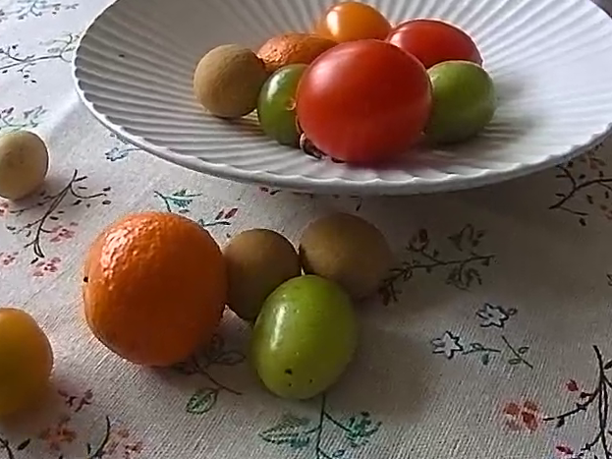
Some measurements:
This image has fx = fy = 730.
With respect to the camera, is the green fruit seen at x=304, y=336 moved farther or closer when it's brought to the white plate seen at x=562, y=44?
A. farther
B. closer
A
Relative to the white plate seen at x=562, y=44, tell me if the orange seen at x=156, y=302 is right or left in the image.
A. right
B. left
B
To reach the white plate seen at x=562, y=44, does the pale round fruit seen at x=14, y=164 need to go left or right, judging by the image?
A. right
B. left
A
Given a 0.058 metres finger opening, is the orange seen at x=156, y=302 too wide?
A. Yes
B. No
B
